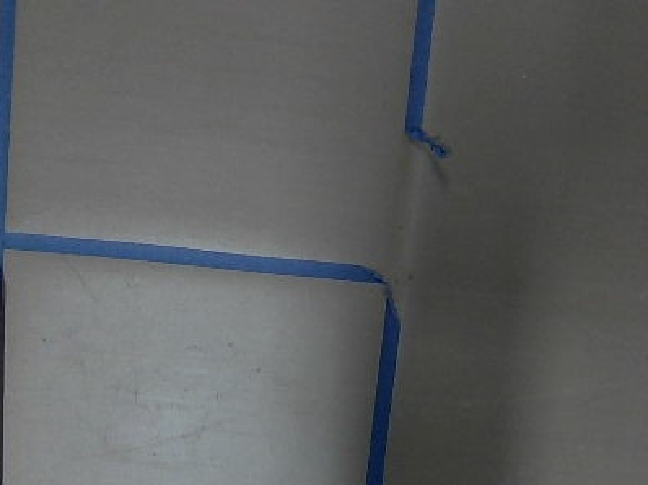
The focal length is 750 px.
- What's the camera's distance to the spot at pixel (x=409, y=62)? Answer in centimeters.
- 45.2 centimeters
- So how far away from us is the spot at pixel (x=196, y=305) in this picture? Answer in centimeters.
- 45.9 centimeters
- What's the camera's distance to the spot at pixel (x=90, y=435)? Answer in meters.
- 0.463 meters
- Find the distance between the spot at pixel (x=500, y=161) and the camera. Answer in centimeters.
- 45.3 centimeters
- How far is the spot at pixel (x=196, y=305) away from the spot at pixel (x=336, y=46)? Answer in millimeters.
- 175 millimeters
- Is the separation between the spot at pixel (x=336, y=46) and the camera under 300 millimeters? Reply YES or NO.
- NO
